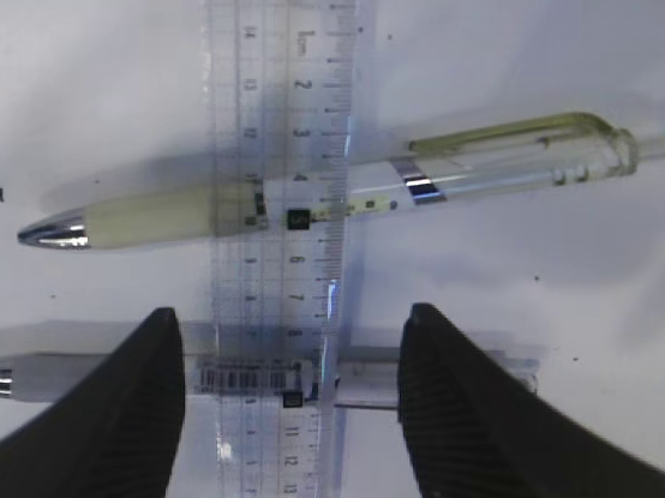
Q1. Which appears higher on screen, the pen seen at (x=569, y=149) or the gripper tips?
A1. the pen seen at (x=569, y=149)

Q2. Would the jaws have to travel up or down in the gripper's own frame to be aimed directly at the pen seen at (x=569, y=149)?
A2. up

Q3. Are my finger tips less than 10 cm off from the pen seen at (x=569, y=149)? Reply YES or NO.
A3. YES

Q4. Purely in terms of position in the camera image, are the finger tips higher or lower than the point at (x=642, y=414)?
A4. higher

